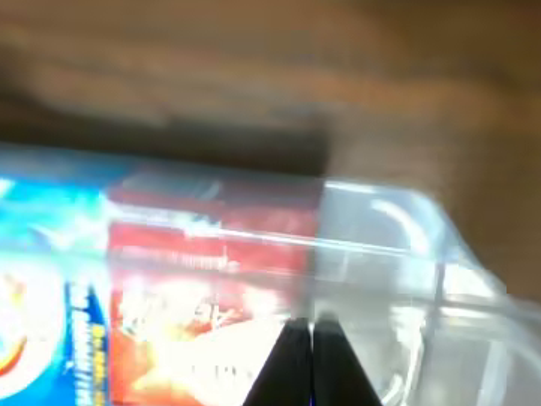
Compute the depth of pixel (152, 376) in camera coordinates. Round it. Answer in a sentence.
Seen from the camera, pixel (152, 376) lies at a depth of 19 centimeters.
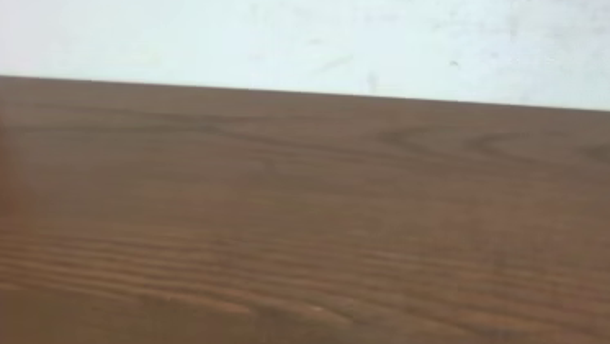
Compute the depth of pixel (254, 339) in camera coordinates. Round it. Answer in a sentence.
Seen from the camera, pixel (254, 339) lies at a depth of 31 centimeters.
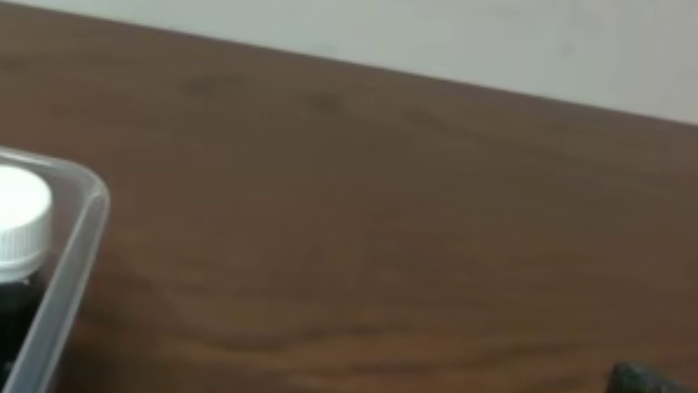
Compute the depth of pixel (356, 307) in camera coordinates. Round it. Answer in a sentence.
Seen from the camera, pixel (356, 307) lies at a depth of 38 centimeters.
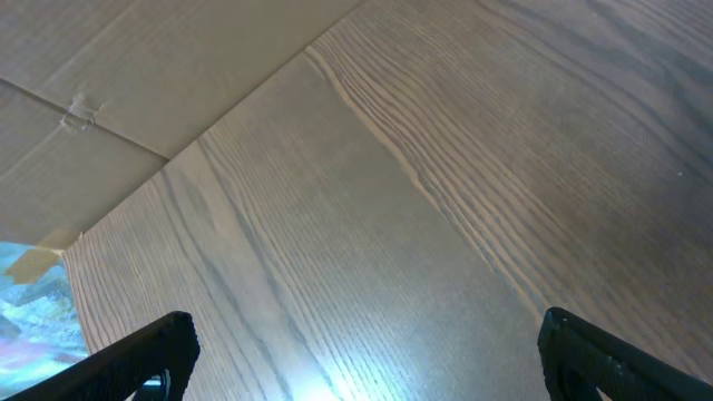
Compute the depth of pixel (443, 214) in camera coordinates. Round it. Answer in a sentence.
Seen from the camera, pixel (443, 214) lies at a depth of 37 centimeters.
